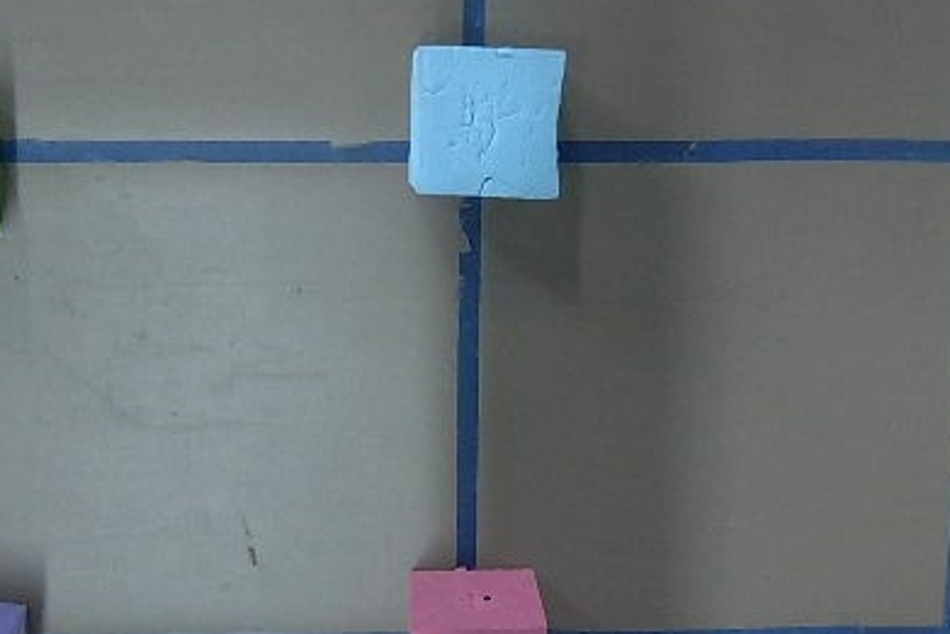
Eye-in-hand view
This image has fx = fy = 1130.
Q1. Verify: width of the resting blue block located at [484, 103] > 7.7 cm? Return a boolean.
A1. false

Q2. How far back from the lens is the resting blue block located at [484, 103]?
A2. roughly 45.1 cm

